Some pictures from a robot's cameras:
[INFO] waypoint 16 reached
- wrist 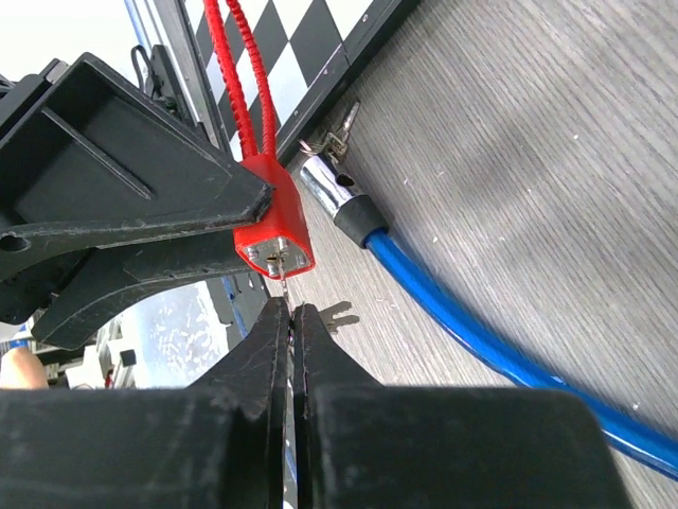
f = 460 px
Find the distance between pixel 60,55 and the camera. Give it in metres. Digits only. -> 0.664
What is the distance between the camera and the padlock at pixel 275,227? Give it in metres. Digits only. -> 0.136
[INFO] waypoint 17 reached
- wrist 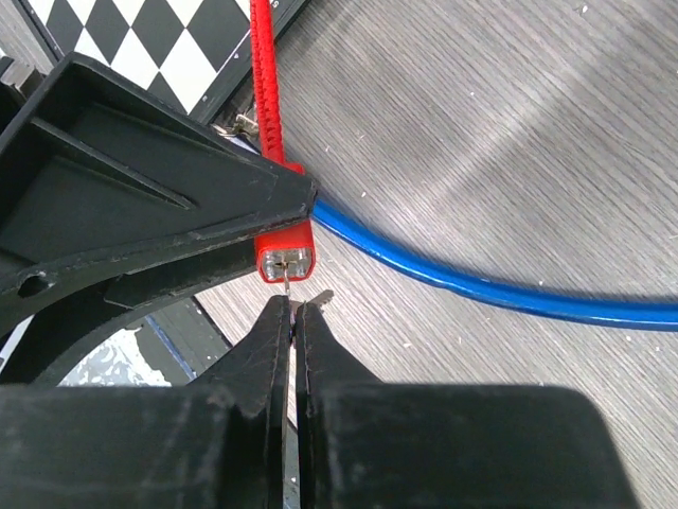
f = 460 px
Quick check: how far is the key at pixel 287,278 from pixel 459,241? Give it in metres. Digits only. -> 0.120
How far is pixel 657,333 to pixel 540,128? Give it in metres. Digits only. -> 0.108
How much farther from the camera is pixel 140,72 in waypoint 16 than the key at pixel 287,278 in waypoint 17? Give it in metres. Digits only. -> 0.378
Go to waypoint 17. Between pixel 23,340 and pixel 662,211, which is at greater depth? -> pixel 662,211
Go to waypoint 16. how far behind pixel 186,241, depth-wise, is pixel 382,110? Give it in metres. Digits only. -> 0.070
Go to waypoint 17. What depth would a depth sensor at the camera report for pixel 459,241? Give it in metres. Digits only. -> 0.250
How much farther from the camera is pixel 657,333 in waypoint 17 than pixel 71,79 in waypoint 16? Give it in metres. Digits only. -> 0.078
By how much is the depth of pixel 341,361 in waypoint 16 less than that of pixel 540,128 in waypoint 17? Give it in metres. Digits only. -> 0.126
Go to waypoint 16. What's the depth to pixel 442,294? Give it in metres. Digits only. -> 0.226
